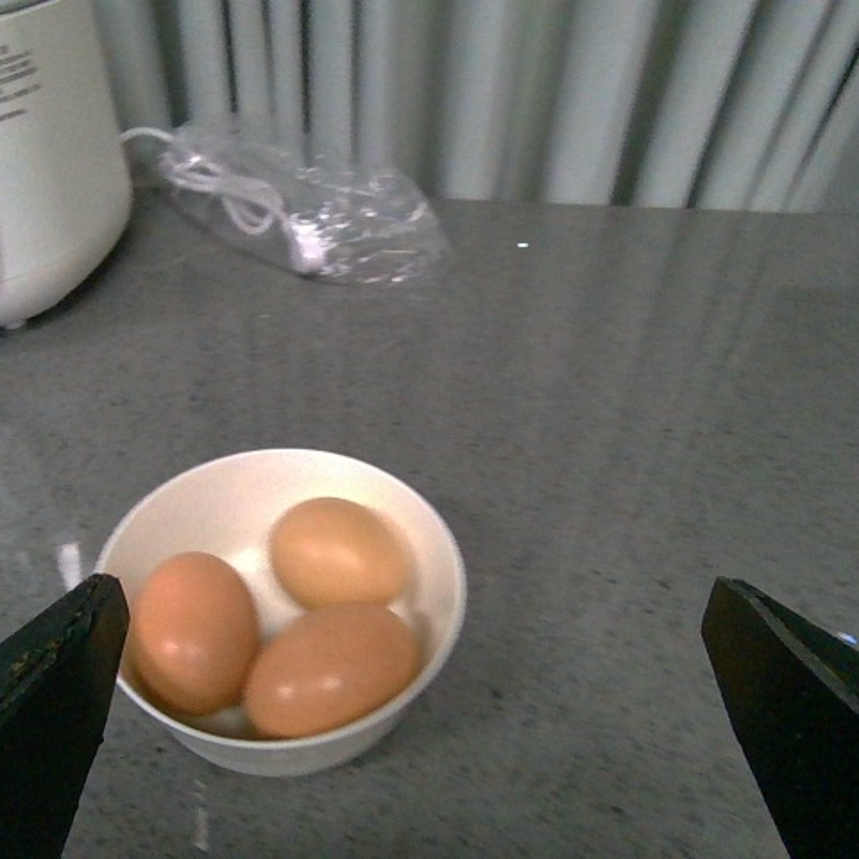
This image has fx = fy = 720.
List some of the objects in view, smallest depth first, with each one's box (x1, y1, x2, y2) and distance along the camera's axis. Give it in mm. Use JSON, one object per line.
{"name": "brown egg", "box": [243, 603, 421, 739], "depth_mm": 208}
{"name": "brown egg", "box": [129, 551, 259, 716], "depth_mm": 219}
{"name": "brown egg", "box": [268, 498, 410, 608], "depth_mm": 245}
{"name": "white bowl", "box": [95, 449, 465, 777], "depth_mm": 271}
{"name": "clear plastic bag", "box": [157, 115, 449, 285], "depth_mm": 482}
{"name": "white cable", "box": [120, 127, 324, 274], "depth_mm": 529}

